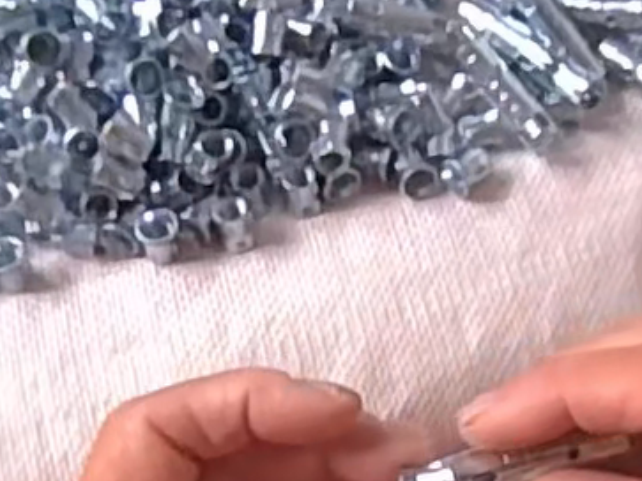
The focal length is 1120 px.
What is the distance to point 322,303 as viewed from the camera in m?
0.305

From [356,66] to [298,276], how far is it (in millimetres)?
68

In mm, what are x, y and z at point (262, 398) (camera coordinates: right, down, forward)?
(-12, 33, 232)

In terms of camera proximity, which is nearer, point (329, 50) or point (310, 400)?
point (310, 400)

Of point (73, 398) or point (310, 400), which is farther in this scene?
point (73, 398)

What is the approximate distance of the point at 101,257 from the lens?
313 mm

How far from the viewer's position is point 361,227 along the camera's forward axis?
315mm

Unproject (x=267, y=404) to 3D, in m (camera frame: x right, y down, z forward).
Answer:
(-0.011, 0.034, 0.232)

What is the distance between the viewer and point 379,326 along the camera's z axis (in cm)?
30.3

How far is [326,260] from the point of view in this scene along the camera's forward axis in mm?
310

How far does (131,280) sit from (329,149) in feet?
0.213

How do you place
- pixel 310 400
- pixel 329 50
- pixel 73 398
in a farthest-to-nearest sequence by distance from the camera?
1. pixel 329 50
2. pixel 73 398
3. pixel 310 400

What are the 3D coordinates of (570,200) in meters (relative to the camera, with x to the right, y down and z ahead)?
(0.072, -0.011, 0.317)

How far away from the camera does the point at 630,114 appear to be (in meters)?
0.333

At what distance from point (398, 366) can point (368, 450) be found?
0.061 meters

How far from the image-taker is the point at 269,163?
321mm

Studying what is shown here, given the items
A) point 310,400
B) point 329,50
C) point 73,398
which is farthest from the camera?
point 329,50

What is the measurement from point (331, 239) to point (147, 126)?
60 mm

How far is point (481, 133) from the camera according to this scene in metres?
0.324

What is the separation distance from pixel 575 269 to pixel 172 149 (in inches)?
4.62

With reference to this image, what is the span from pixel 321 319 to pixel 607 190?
0.092 meters

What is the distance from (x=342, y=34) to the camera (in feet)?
1.104

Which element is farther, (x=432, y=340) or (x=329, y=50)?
(x=329, y=50)
